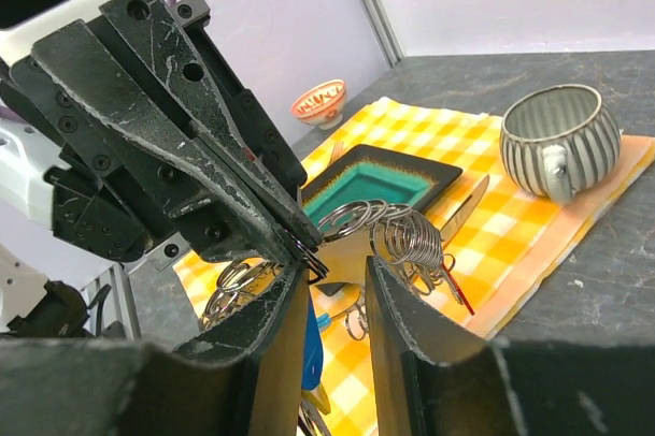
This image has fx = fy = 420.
[request] Which thirds line would the ribbed grey cup have to cross the centre of the frame to reach: left or right?
[reply] left
[request] Would the ribbed grey cup get closer to the centre if the camera's view shifted right?
[reply] yes
